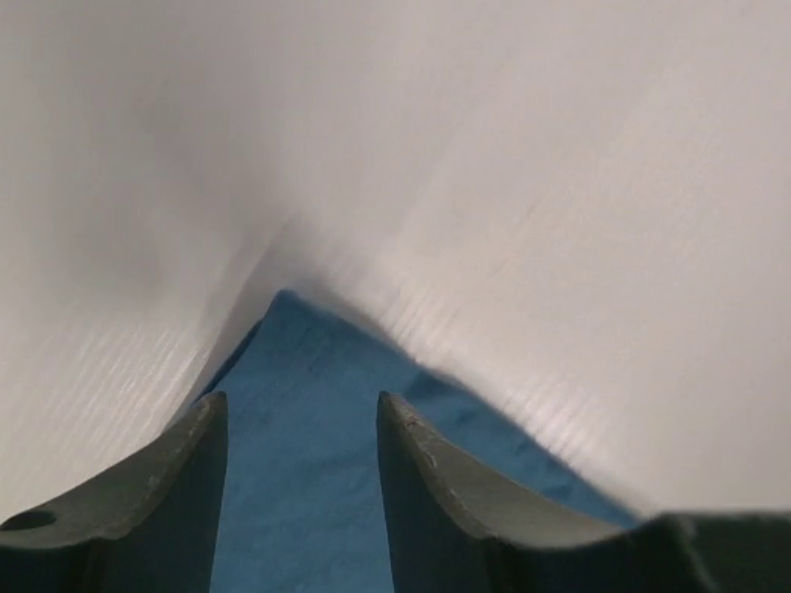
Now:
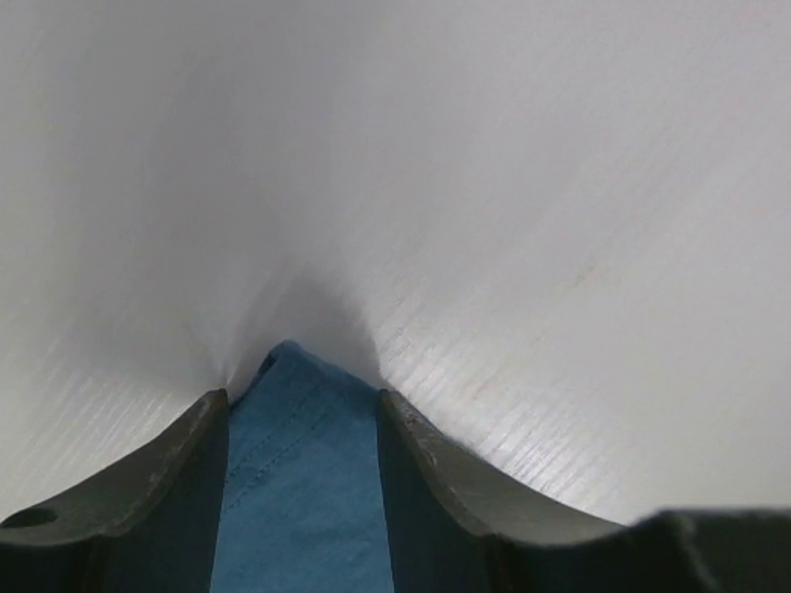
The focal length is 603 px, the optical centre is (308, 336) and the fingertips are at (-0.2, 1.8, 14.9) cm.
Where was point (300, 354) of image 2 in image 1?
[295, 301]
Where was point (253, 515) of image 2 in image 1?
[260, 451]
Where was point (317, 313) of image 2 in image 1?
[303, 255]
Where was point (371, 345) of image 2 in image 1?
[353, 282]
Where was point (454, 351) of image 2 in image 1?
[427, 284]
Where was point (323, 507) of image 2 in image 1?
[324, 439]
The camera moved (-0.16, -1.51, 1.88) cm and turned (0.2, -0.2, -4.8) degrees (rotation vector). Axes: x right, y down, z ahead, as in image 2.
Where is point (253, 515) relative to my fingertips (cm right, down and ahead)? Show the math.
In image 1: (260, 451)
Lens distortion: small
Corrected for the turn = (260, 451) rotated by (-0.2, 0.2, 4.8) degrees = (253, 449)
Shift in y = 449 - 515 = -66 px
Pixels from centre = 449 - 336 = 113 px
Depth = (focal length * move down - pixels from centre * move ahead) / shift = (603 * (-1.51) - 113 * 1.88) / (-66) = (-910.53 - 212.44) / (-66) = -1122.97 / (-66) = 17.0 cm
Right of the camera = (x - centre x) * depth / focal length = (253 - 308) * 17.0 / 603 = -1.6 cm
Down from the camera = (y - centre y) * depth / focal length = (515 - 336) * 17.0 / 603 = 5.0 cm
Offset = (right, down, depth) - fingertips = (-1.6, 5.0, 17.0) - (-0.2, 1.8, 14.9) = (-1.4, 3.2, 2.1) cm
Between the fingers? no
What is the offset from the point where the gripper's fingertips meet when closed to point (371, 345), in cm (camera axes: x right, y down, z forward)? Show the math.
In image 1: (353, 282)
Lens distortion: small
Corrected for the turn = (353, 282) rotated by (-0.2, 0.2, 4.8) degrees = (359, 288)
Shift in y = 288 - 345 = -57 px
Pixels from centre = 288 - 336 = -48 px
Depth = (focal length * move down - pixels from centre * move ahead) / shift = (603 * (-1.51) - (-48) * 1.88) / (-57) = (-910.53 - (-90.24)) / (-57) = -820.29 / (-57) = 14.4 cm
Right of the camera = (x - centre x) * depth / focal length = (371 - 308) * 14.4 / 603 = 1.5 cm
Down from the camera = (y - centre y) * depth / focal length = (345 - 336) * 14.4 / 603 = 0.2 cm
Offset = (right, down, depth) - fingertips = (1.5, 0.2, 14.4) - (-0.2, 1.8, 14.9) = (1.7, -1.6, -0.5) cm
Between the fingers? maybe
